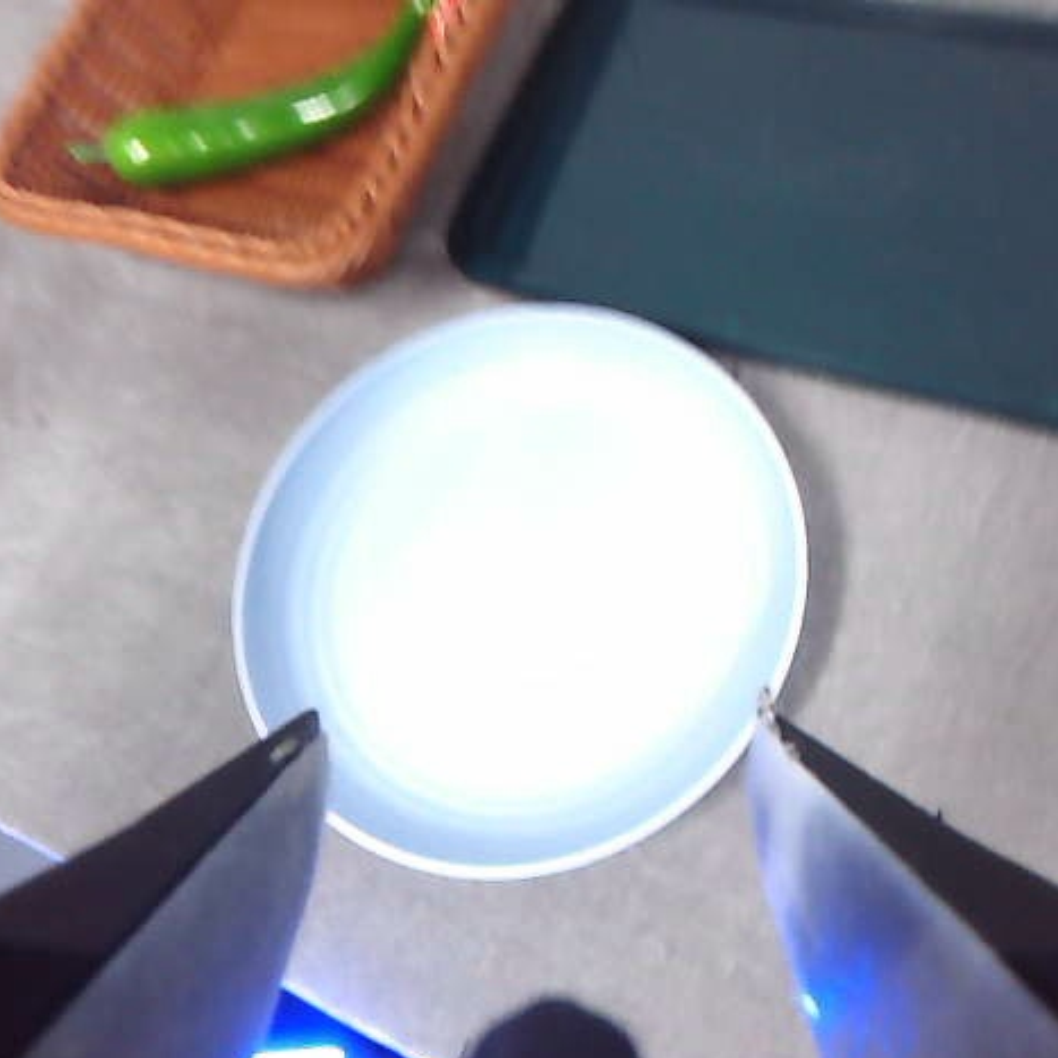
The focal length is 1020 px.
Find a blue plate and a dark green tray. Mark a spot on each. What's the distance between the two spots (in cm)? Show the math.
Blue plate: at (522, 585), depth ≈ 36.5 cm
Dark green tray: at (862, 202), depth ≈ 37.7 cm
Difference across the image ≈ 18.8 cm
Depth difference = 37.7 - 36.5 = 1.2 cm
Straight-line distance = sqrt(difference across the image^2 + depth difference^2) = sqrt(18.8^2 + 1.2^2) = 18.8 cm
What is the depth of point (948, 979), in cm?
8.3
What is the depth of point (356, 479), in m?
0.400
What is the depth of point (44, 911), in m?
0.081
